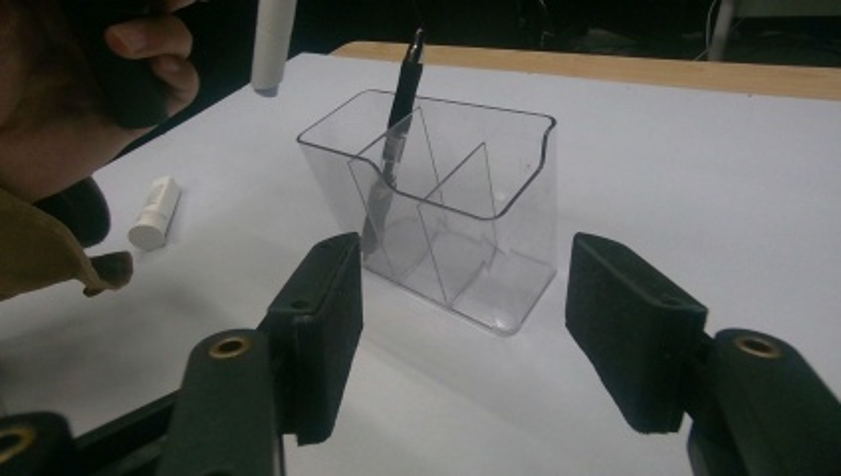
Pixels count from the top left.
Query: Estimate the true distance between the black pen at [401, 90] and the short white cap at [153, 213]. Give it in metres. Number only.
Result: 0.271
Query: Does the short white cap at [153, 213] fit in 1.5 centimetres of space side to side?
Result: no
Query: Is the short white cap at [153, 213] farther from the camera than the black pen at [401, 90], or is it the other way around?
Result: short white cap
